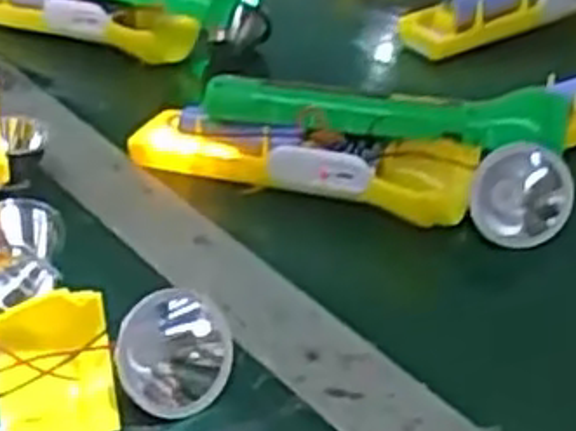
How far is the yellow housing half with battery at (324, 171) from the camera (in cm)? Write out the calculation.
Edge pixels: (126, 144), (471, 188)
Real size ≈ 16.7 cm
Size in pixels = sqrt((471 - 126)^2 + (188 - 144)^2) = 348 px
Focal length ≈ 1060 px
Distance = focal length * real size / size in pixels = 1060 * 16.7 / 348 = 50.9 cm
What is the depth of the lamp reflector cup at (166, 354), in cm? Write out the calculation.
Edge pixels: (174, 287), (174, 422)
Real size ≈ 4.8 cm
Size in pixels = 422 - 287 = 135 px
Distance = focal length * real size / size in pixels = 1060 * 4.8 / 135 = 37.7 cm
